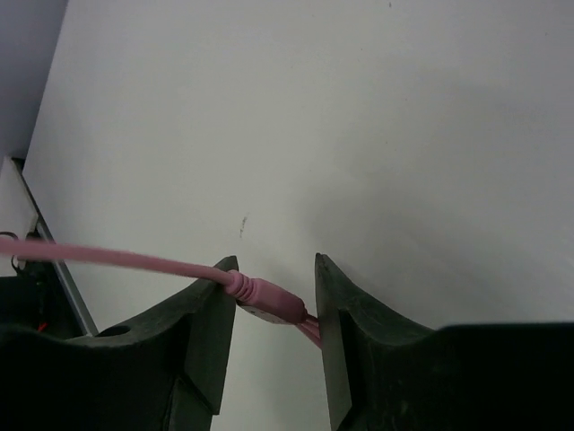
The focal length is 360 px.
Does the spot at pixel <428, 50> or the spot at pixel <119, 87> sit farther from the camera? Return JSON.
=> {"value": "spot at pixel <119, 87>"}
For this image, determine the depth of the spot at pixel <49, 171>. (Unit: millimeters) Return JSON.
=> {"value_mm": 448}
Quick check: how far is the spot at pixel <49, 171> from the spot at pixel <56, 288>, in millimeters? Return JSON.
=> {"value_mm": 160}
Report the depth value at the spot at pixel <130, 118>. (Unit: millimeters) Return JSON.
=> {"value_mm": 326}
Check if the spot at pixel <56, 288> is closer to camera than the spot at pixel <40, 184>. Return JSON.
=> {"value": true}
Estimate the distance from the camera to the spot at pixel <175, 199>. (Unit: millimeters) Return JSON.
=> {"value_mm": 271}
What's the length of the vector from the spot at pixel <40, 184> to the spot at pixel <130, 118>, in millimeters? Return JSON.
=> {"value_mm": 234}
